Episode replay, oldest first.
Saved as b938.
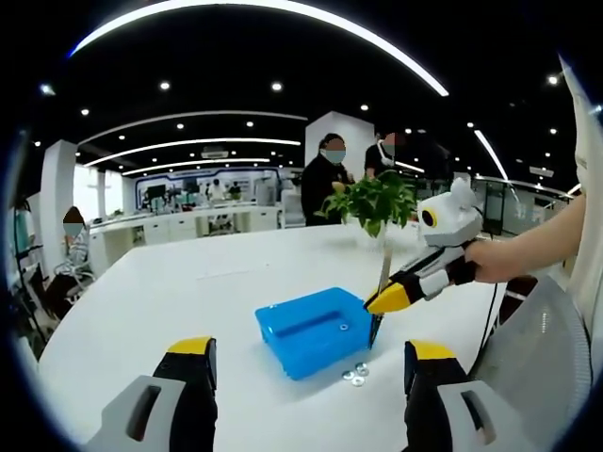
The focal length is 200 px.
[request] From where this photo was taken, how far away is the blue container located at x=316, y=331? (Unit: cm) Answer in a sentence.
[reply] Measured from the camera, the blue container located at x=316, y=331 is 31.5 centimetres away.
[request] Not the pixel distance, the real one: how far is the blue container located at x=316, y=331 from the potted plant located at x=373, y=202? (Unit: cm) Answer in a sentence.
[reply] A straight line from the blue container located at x=316, y=331 to the potted plant located at x=373, y=202 would be 52.7 centimetres long.
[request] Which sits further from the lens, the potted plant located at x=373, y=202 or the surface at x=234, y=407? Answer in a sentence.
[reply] Of the two, the surface at x=234, y=407 and the potted plant located at x=373, y=202, the farther is the potted plant located at x=373, y=202.
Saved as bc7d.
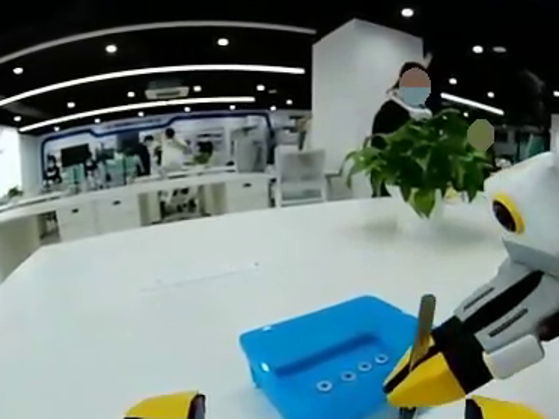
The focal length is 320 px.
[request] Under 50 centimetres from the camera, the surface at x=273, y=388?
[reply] Yes.
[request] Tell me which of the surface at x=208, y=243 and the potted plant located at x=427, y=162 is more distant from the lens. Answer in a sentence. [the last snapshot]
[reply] Checking the surface at x=208, y=243 against the potted plant located at x=427, y=162, the farther from the camera turns out to be the surface at x=208, y=243.
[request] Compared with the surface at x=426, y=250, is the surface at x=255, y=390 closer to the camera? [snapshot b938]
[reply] Yes.
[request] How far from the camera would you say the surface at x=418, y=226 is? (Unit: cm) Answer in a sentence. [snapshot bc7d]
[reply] The photo places the surface at x=418, y=226 at a depth of 86.4 centimetres.
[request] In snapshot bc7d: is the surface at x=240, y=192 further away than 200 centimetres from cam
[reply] Yes.
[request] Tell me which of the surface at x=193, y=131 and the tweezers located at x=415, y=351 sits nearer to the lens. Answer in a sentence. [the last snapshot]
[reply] Looking at the surface at x=193, y=131 and the tweezers located at x=415, y=351, what sits nearer the lens is the tweezers located at x=415, y=351.
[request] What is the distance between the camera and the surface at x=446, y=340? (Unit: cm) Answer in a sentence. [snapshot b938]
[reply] The surface at x=446, y=340 appears at a camera distance of 26.4 centimetres.
